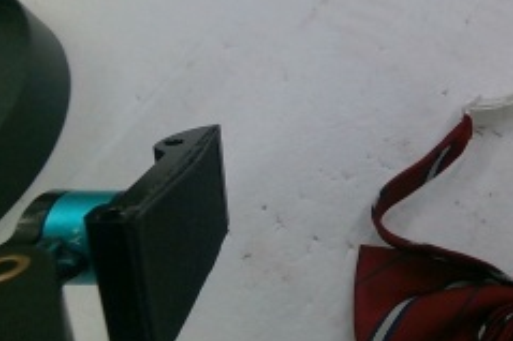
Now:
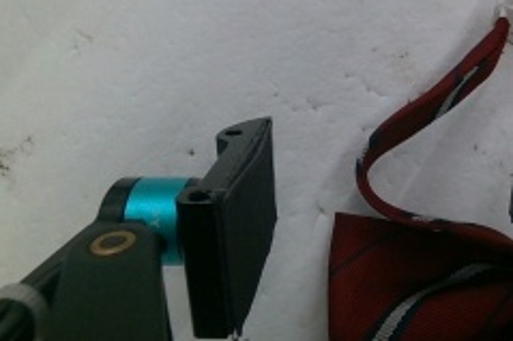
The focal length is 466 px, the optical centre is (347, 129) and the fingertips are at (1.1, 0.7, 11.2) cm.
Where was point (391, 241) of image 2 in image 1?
[397, 264]
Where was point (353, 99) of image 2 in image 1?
[372, 172]
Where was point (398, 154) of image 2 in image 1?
[404, 209]
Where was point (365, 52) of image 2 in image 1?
[380, 141]
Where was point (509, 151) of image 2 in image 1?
[481, 204]
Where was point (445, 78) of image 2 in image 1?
[429, 153]
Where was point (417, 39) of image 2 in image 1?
[415, 132]
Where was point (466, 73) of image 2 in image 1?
[443, 150]
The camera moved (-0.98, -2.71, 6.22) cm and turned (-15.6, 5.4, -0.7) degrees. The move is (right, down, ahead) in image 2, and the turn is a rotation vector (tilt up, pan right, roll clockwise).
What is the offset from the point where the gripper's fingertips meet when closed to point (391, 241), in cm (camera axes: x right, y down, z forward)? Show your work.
Same point in image 1: (397, 264)
Lens distortion: small
With the camera's turn undone = (397, 264) rotated by (15.6, -5.4, 0.7) degrees = (351, 133)
Shift in y = 133 − 241 = -108 px
Pixels from centre = 133 − 129 = 4 px
Depth = (focal length × move down − pixels from centre × move ahead) ÷ shift = (466 × (-2.71) − 4 × 6.22) ÷ (-108) = (-1262.86 − 24.88) ÷ (-108) = -1287.74 ÷ (-108) = 11.9 cm
Right of the camera = (x − centre x) × depth ÷ focal length = (391 − 347) × 11.9 ÷ 466 = 1.1 cm
Down from the camera = (y − centre y) × depth ÷ focal length = (241 − 129) × 11.9 ÷ 466 = 2.9 cm
From the fingertips = (right, down, depth) − fingertips = (1.1, 2.9, 11.9) − (1.1, 0.7, 11.2) = (0.0, 2.2, 0.7) cm
Would the fingertips close on that exact spot? no
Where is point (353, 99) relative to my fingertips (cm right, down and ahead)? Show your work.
Same point in image 1: (372, 172)
Lens distortion: small
With the camera's turn undone = (372, 172) rotated by (15.6, -5.4, 0.7) degrees = (328, 44)
Shift in y = 44 − 99 = -55 px
Pixels from centre = 44 − 129 = -85 px
Depth = (focal length × move down − pixels from centre × move ahead) ÷ shift = (466 × (-2.71) − (-85) × 6.22) ÷ (-55) = (-1262.86 − (-528.7)) ÷ (-55) = -734.16 ÷ (-55) = 13.3 cm
Right of the camera = (x − centre x) × depth ÷ focal length = (353 − 347) × 13.3 ÷ 466 = 0.2 cm
Down from the camera = (y − centre y) × depth ÷ focal length = (99 − 129) × 13.3 ÷ 466 = -0.9 cm
From the fingertips = (right, down, depth) − fingertips = (0.2, -0.9, 13.3) − (1.1, 0.7, 11.2) = (-0.9, -1.6, 2.1) cm
Would the fingertips close on that exact spot? no
